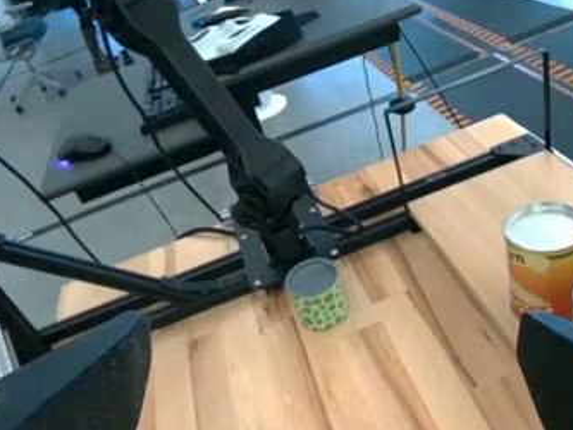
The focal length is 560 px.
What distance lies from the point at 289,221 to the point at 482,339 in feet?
0.888

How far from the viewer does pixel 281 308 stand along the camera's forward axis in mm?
700

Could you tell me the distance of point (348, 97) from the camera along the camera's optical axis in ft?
9.834

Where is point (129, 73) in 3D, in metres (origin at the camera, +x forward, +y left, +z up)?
(1.396, 0.388, 0.351)

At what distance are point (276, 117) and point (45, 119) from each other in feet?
5.641

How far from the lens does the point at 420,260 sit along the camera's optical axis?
694 mm

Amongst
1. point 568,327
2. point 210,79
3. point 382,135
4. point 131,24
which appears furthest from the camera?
point 382,135

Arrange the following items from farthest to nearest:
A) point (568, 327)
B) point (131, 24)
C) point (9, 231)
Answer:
1. point (9, 231)
2. point (131, 24)
3. point (568, 327)

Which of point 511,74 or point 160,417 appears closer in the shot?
point 160,417

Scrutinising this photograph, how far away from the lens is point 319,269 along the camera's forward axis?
0.656 meters

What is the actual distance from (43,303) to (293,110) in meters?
1.635

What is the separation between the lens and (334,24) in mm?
1030

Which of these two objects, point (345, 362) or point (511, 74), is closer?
point (345, 362)

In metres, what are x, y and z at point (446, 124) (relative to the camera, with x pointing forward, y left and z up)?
(2.519, -0.719, 0.404)

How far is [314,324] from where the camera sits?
64.5cm

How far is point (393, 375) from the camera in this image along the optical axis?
57.1 centimetres

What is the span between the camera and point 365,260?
0.723 m

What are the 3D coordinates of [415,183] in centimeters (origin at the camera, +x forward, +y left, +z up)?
(78.5, -18.1, 4.4)

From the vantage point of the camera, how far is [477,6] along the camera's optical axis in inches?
139.09

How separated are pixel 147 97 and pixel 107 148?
160 mm

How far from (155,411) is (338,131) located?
2255 mm

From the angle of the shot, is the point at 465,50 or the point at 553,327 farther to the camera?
the point at 465,50

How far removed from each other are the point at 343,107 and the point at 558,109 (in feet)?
3.372
